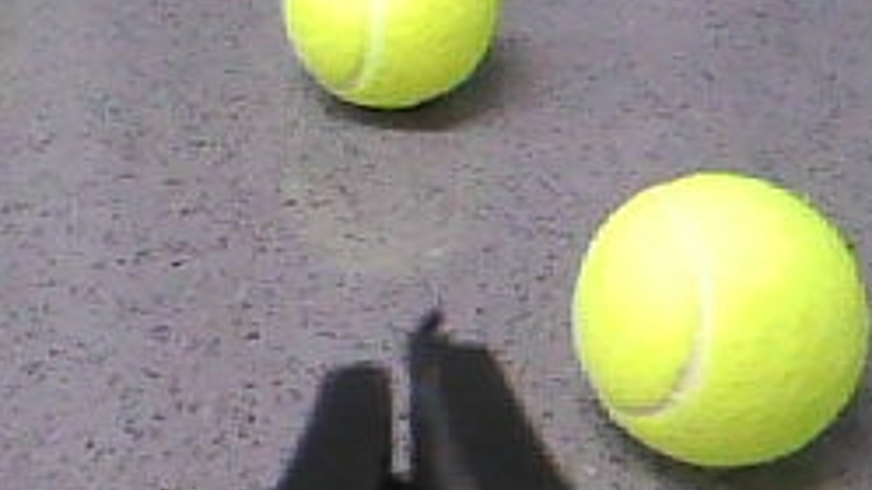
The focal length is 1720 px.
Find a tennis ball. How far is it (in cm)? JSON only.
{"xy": [723, 299], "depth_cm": 37.4}
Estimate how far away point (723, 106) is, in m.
0.561
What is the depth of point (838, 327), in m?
0.382
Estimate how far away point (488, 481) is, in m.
0.094
